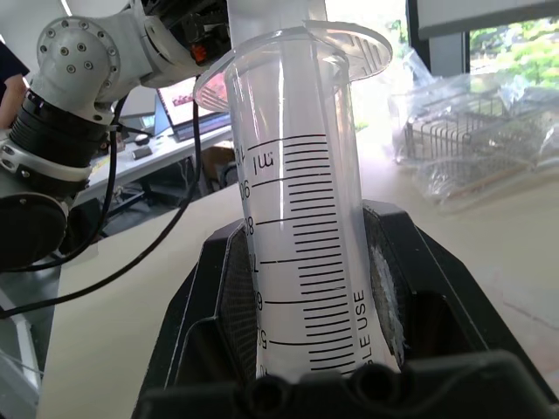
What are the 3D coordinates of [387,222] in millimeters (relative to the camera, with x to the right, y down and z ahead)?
(25, 3, 77)

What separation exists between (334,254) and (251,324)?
0.026m

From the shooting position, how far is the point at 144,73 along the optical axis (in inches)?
10.00

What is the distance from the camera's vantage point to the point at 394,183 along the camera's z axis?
1.732 feet

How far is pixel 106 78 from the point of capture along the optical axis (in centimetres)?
24.3

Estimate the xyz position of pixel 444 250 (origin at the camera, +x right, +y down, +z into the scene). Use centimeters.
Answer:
(3.3, 0.8, 6.7)

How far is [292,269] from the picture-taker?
0.083 meters

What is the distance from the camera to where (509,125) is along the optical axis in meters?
0.426

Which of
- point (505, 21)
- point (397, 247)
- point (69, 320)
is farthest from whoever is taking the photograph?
point (505, 21)

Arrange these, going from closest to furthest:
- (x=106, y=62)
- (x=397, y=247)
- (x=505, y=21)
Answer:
(x=397, y=247)
(x=106, y=62)
(x=505, y=21)

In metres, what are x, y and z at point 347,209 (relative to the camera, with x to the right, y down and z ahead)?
(0.018, 0.000, 0.085)

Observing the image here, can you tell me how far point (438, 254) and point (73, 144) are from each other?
0.269 m

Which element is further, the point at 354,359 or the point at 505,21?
the point at 505,21

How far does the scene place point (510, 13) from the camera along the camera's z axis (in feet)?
1.796

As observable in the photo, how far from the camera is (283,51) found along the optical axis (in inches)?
3.45

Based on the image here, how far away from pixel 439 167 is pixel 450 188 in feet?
0.103

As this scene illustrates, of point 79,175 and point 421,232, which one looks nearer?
point 421,232

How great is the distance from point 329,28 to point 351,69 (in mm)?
19

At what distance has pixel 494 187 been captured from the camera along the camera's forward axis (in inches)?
16.37

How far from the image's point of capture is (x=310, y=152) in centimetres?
8.5

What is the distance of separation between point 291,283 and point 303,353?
0.017 metres

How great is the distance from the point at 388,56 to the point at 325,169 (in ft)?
0.140
